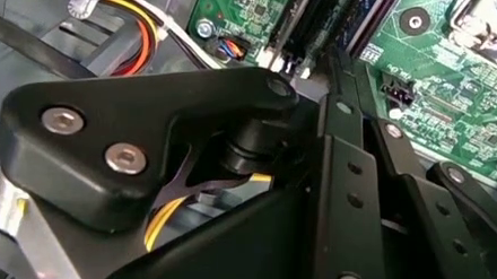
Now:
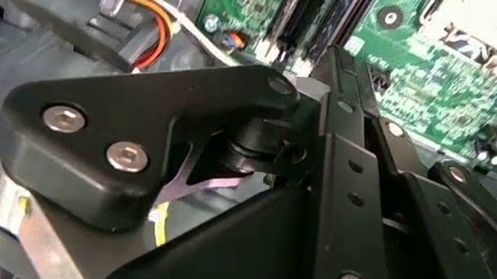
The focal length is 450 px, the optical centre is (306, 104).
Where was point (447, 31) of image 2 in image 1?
[482, 37]
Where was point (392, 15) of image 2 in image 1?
[417, 19]
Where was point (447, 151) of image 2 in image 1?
[475, 174]
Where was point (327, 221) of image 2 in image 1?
on the gripper
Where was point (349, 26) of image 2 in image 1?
[367, 32]
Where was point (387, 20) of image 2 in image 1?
[411, 25]
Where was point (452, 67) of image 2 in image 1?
[485, 79]
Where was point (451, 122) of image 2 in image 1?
[481, 141]
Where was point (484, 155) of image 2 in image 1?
out of view
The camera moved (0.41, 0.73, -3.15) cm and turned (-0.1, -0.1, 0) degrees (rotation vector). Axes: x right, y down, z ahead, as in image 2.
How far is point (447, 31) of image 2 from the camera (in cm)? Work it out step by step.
Match in image 1: (482, 37)
Lens distortion: small
Without the rotation = (482, 37) rotated by (0.1, 0.1, 0) degrees = (483, 36)
Shift in x = 483 - 447 = 36 px
Pixels from centre = 483 - 306 = 177 px
Depth = (focal length × move right - pixels from centre × move ahead) / shift = (450 × 0.41 - 177 × (-3.15)) / 36 = (184.5 - (-557.55)) / 36 = 742.05 / 36 = 20.6 cm
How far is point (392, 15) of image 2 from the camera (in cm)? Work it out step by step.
Match in image 1: (417, 19)
Lens distortion: small
Without the rotation = (417, 19) rotated by (0.1, 0.1, 0) degrees = (418, 18)
Shift in x = 418 - 392 = 26 px
Pixels from centre = 418 - 306 = 112 px
Depth = (focal length × move right - pixels from centre × move ahead) / shift = (450 × 0.41 - 112 × (-3.15)) / 26 = (184.5 - (-352.8)) / 26 = 537.3 / 26 = 20.7 cm
